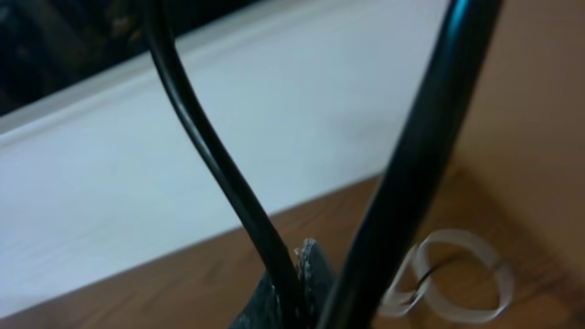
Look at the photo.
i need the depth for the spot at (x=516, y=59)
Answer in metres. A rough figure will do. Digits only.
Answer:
0.35
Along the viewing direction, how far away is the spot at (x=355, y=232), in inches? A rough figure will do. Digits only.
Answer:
22
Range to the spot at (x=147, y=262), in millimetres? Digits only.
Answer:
663
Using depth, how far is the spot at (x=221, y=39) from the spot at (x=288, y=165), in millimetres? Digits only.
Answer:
255
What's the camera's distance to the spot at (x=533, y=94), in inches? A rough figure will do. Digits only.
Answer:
14
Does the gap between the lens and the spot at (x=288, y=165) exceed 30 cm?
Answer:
Yes
